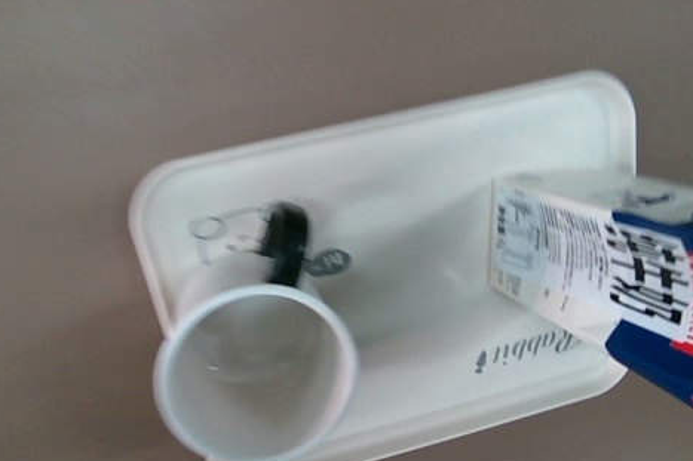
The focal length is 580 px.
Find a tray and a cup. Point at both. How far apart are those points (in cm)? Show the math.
Tray: pixel (393, 187), depth ≈ 34.6 cm
Cup: pixel (258, 359), depth ≈ 35.9 cm
Gap in the image plane ≈ 13.3 cm
Depth gap = 35.9 − 34.6 = 1.3 cm
Distance = √(gap in the image plane² + depth gap²) = √(13.3² + 1.3²) = 13.4 cm
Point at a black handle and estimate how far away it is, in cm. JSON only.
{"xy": [288, 226], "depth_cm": 28.9}
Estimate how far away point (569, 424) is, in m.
0.43
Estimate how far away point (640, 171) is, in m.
0.37
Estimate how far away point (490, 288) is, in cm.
38.0
